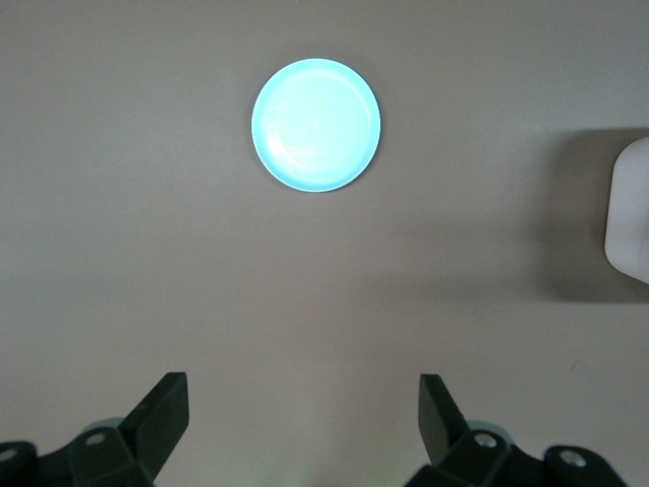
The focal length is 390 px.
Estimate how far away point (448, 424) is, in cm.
11.6
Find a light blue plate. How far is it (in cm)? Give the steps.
Location: (316, 117)
Edge pixels: (315, 59), (315, 191)
Span in pixels = 191 - 59 = 132 px
Actual span ≈ 18.5 cm
Depth = focal length · actual span / span in pixels = 390 · 18.5 / 132 = 54.7 cm
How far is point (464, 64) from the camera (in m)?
0.555
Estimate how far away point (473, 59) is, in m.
0.553
